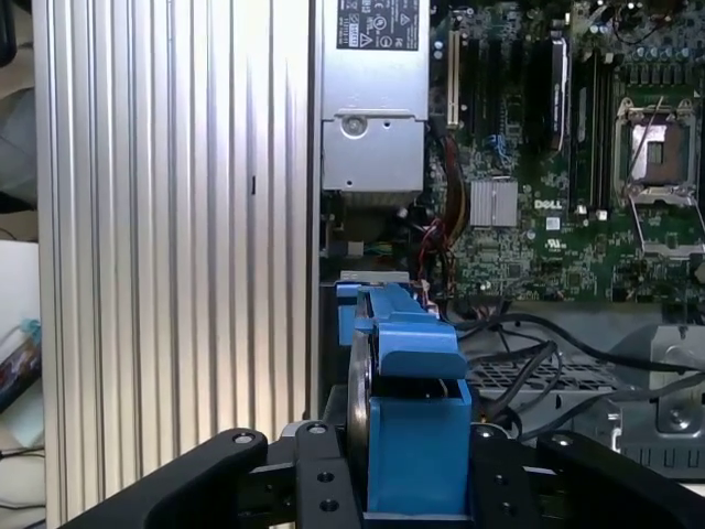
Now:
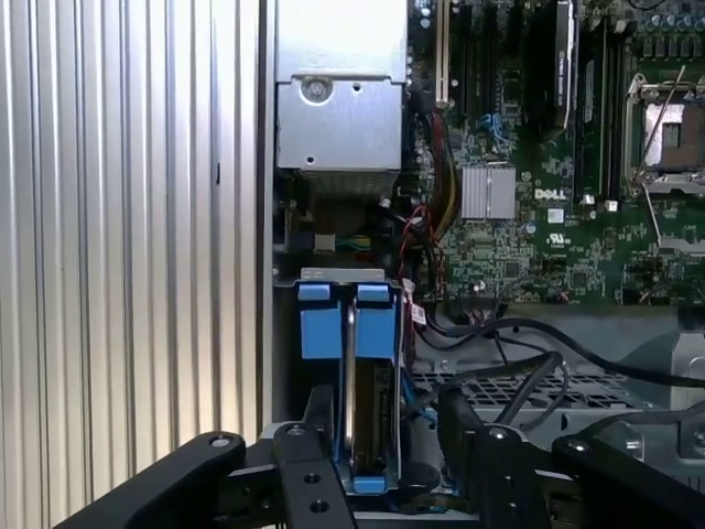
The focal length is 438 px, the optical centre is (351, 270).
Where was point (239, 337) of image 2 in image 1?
[273, 331]
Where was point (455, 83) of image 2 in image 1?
[464, 107]
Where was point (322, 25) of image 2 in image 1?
[359, 73]
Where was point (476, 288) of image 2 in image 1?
[482, 287]
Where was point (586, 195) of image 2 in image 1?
[579, 206]
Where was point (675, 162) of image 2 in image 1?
[659, 176]
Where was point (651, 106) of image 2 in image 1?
[637, 126]
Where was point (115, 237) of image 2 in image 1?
[163, 242]
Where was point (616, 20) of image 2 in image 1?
[605, 52]
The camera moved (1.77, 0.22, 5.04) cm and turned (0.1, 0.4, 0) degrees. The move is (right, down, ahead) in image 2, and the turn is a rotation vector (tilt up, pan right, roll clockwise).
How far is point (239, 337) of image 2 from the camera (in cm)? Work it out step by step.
Match in image 1: (273, 331)
Lens distortion: small
Without the rotation = (273, 331) rotated by (-0.1, -0.4, 0) degrees = (270, 332)
Parallax in x = 270 - 239 = 31 px
Pixels from centre = 270 - 351 = -81 px
Depth = (focal length · move right - pixels from centre · move ahead) / parallax = (438 · 1.77 - (-81) · 5.04) / 31 = (775.26 - (-408.24)) / 31 = 1183.5 / 31 = 38.2 cm
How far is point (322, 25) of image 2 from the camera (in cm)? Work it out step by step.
Match in image 1: (359, 73)
Lens distortion: small
Without the rotation = (359, 73) rotated by (-0.1, -0.4, 0) degrees = (356, 74)
Parallax in y = 74 - 25 = 49 px
Pixels from centre = 74 - 270 = -196 px
Depth = (focal length · move down - pixels from centre · move ahead) / parallax = (438 · 0.22 - (-196) · 5.04) / 49 = (96.36 - (-987.84)) / 49 = 1084.2 / 49 = 22.1 cm
